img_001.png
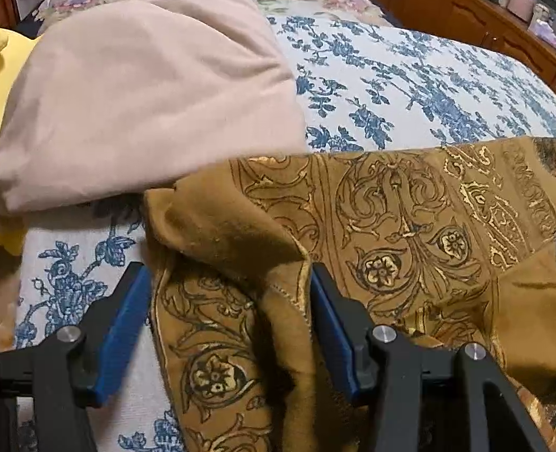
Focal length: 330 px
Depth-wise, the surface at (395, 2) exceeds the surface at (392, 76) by 1.41 m.
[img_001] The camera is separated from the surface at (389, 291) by 0.13 m.
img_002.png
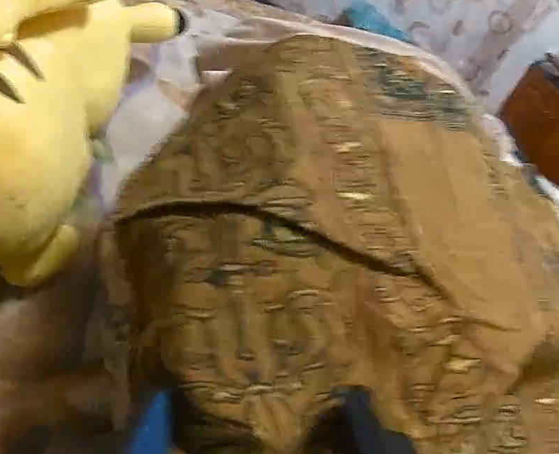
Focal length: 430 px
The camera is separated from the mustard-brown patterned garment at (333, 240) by 0.12 m.
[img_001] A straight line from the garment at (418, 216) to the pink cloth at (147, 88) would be 0.15 m long.
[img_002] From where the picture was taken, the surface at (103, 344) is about 0.31 m away.
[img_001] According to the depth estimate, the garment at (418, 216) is 0.15 m from the camera.
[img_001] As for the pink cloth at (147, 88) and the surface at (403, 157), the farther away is the surface at (403, 157).
